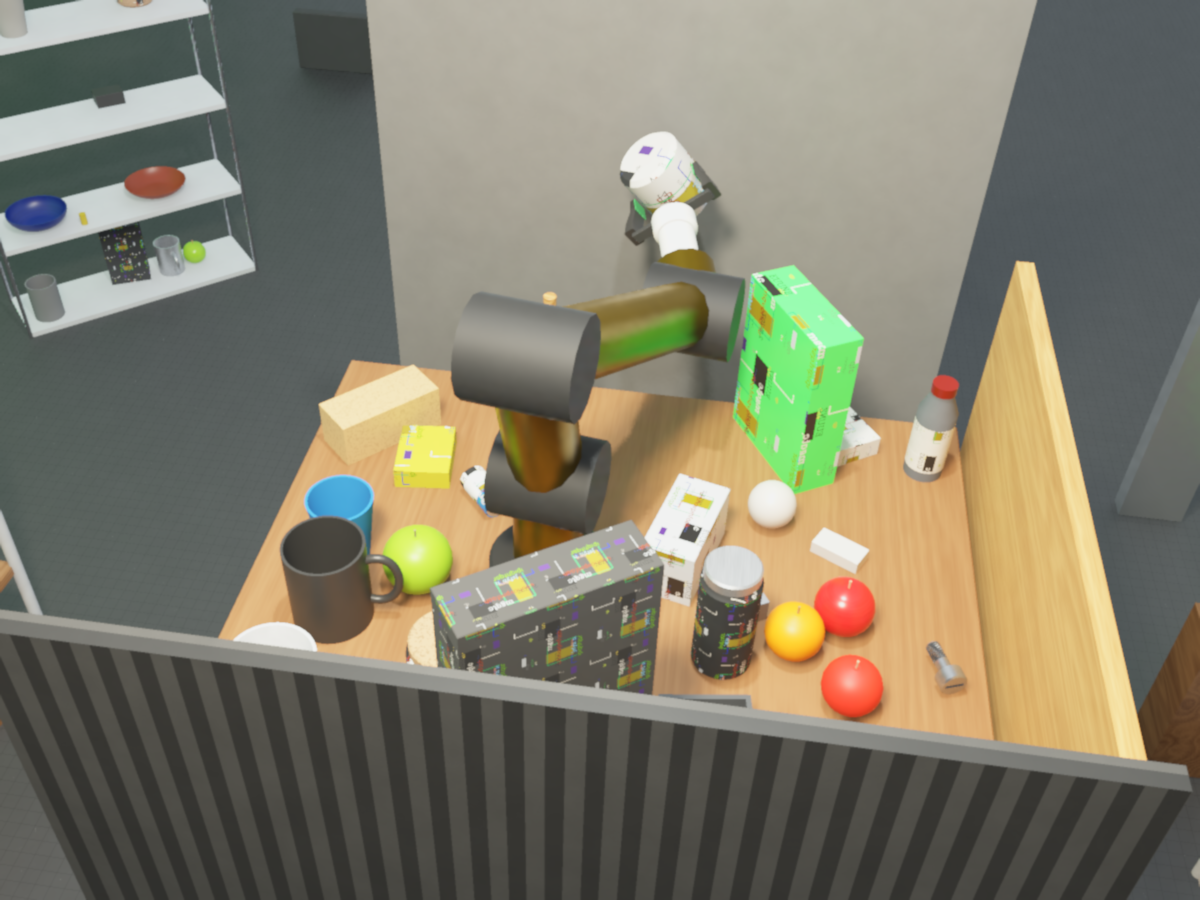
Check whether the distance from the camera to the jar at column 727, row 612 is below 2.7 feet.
No
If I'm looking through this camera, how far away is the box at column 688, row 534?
The box at column 688, row 534 is at a depth of 4.5 feet.
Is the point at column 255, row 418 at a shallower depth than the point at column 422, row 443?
No
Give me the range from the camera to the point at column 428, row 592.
The distance from the camera to the point at column 428, row 592 is 4.5 feet.
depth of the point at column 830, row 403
Relative to the camera, the point at column 830, row 403 sits at a depth of 4.7 feet.
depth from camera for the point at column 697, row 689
Looking through the camera, the point at column 697, row 689 is about 4.2 feet away.
